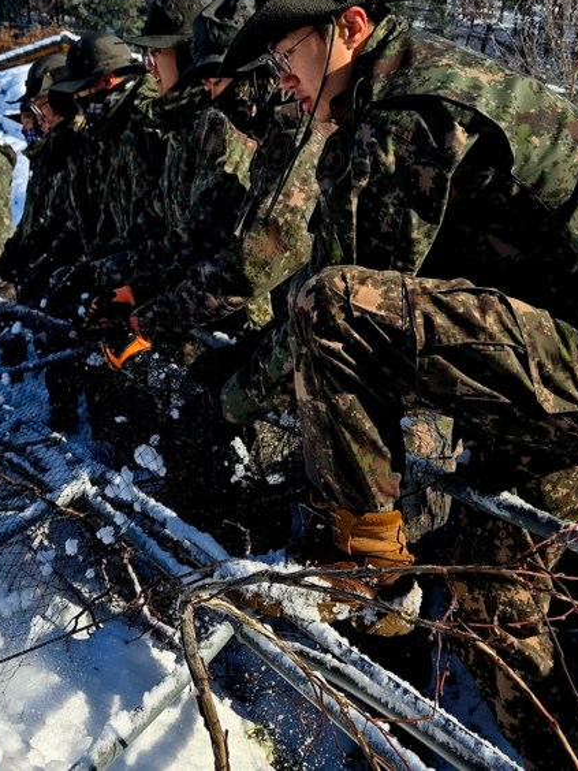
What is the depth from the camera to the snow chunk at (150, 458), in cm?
335.5
